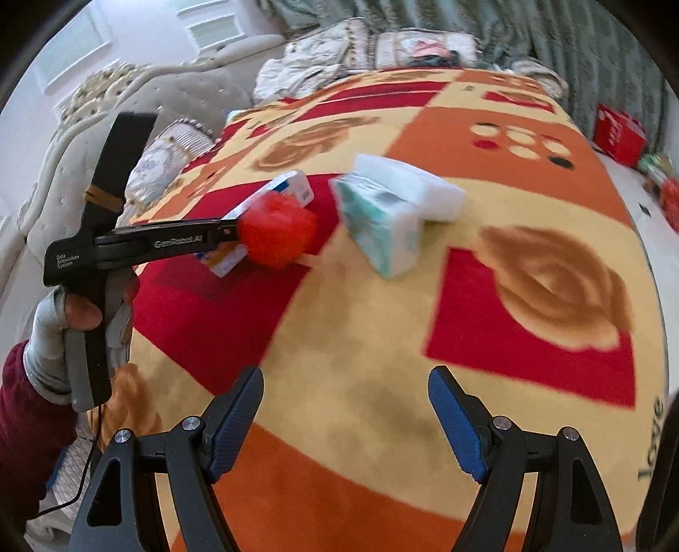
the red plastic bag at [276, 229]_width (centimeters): 5.7
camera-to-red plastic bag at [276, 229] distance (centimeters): 18.1
